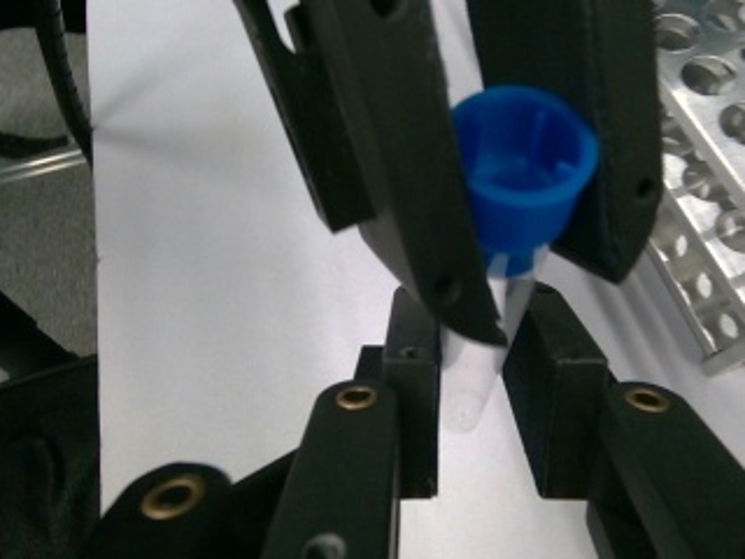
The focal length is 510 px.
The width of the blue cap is 11 millimeters.
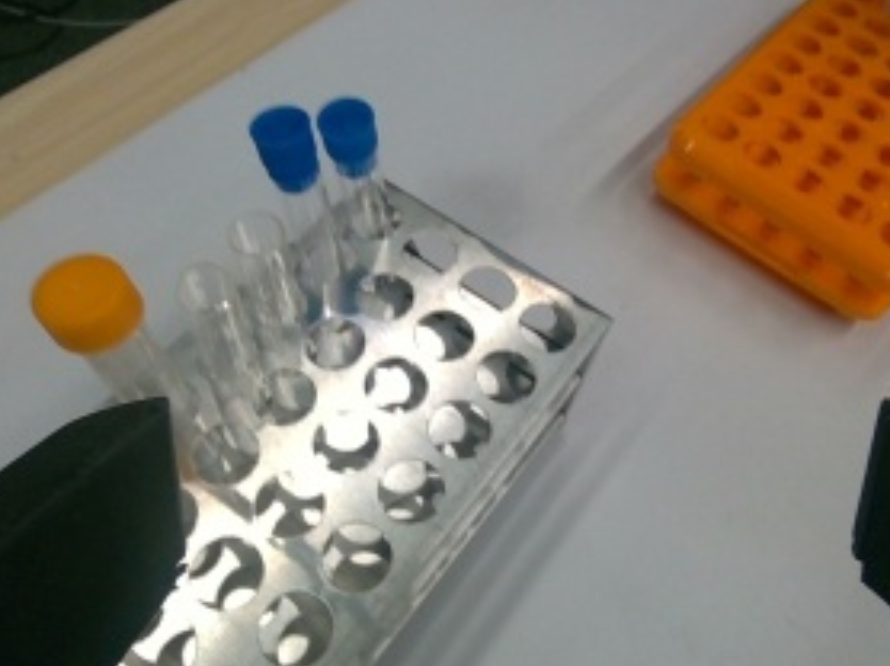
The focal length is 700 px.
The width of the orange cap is 19 millimeters.
